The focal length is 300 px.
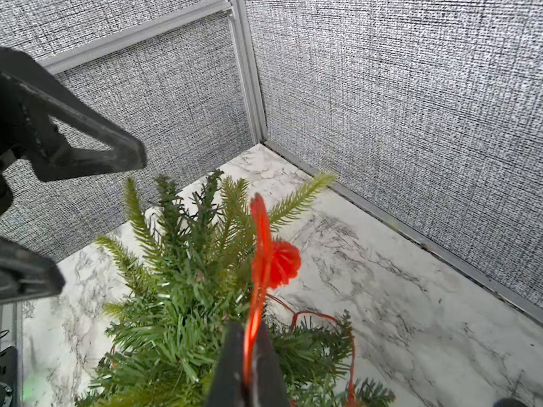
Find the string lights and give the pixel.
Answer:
(275, 265)

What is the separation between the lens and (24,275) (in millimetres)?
87

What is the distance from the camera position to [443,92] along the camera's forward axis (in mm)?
453

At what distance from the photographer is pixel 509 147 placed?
0.42m

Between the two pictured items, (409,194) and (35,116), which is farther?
(409,194)

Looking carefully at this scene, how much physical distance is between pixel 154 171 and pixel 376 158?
22.86 inches

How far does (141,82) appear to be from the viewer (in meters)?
0.70

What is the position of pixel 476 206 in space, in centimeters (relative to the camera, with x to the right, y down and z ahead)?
(32.2, 0.1, 50.8)

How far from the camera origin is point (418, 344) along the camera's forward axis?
503 millimetres

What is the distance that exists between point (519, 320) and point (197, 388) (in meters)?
0.52

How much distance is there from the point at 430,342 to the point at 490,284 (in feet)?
0.49

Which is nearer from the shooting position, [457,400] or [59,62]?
[457,400]

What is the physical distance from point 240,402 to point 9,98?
0.15 m

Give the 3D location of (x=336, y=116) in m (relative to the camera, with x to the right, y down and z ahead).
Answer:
(0.143, -0.184, 0.671)

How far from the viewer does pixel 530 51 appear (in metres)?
0.35

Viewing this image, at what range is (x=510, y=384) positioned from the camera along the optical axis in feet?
1.50

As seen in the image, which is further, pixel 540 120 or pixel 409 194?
pixel 409 194

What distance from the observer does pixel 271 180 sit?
32.82 inches
